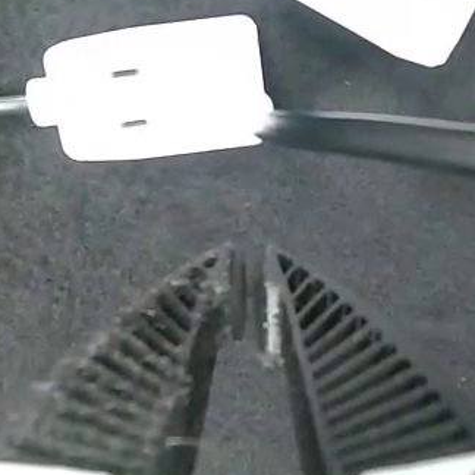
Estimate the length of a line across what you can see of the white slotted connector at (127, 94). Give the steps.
Real span ~ 5.7 cm
Edges: (28, 107), (262, 78)
Apparent span = sqrt((262 - 28)**2 + (107 - 78)**2) = 236 px
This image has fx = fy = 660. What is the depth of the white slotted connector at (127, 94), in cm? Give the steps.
Distance = focal length * real span / apparent span = 660 * 5.7 / 236 = 15.9 cm
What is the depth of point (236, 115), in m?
0.152
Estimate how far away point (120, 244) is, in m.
0.183
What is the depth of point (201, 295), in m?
0.117
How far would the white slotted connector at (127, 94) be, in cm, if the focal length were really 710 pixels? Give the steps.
Distance = focal length * real span / apparent span = 710 * 5.7 / 236 = 17.1 cm
